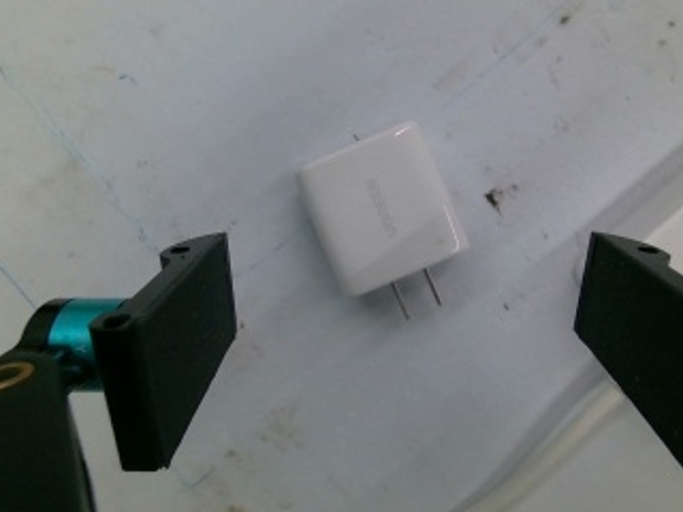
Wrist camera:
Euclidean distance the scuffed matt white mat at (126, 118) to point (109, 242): 49 millimetres
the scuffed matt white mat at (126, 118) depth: 187 millimetres
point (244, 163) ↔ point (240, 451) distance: 114 millimetres
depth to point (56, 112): 188 millimetres
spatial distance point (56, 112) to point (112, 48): 34 millimetres
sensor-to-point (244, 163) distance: 184 millimetres
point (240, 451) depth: 184 millimetres
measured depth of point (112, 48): 187 millimetres
